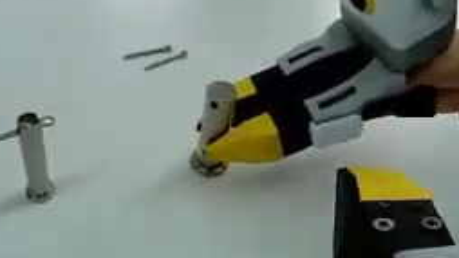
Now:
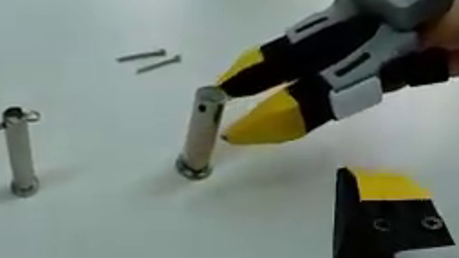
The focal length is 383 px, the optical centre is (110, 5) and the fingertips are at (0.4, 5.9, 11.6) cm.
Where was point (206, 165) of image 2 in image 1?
[221, 161]
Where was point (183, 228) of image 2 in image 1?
[195, 228]
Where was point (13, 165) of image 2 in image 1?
[28, 171]
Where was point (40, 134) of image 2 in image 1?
[53, 137]
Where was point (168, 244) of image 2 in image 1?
[186, 244]
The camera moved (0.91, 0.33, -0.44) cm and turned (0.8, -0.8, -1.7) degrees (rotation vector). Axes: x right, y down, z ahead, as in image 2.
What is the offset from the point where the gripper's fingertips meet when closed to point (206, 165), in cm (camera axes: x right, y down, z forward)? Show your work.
Match in image 1: (221, 161)
Lens distortion: significant, but it mostly cancels in the depth
Corrected for the turn = (221, 161) rotated by (-0.8, 0.8, 1.7) degrees = (223, 171)
Disparity in x = 223 - 206 = 17 px
Pixels from centre = 223 - 110 = 113 px
Depth = (focal length * move right - pixels from centre * move ahead) / disparity = (383 * 0.91 - 113 * (-0.44)) / 17 = (348.53 - (-49.72)) / 17 = 398.25 / 17 = 23.4 cm
Right of the camera ~ 6.4 cm
Down from the camera ~ 10.7 cm
From the fingertips = (right, down, depth) - fingertips = (6.4, 10.7, 23.4) - (0.4, 5.9, 11.6) = (6.0, 4.8, 11.8) cm
Between the fingers? no
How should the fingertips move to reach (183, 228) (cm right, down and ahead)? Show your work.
Match in image 1: (195, 228)
Lens distortion: too large to triangulate
Estimated depth ~ 19.8 cm
Right of the camera ~ 4.3 cm
Down from the camera ~ 13.3 cm
From the fingertips = (right, down, depth) - fingertips = (4.3, 13.3, 19.8) - (0.4, 5.9, 11.6) = (3.9, 7.4, 8.2) cm
Between the fingers? no
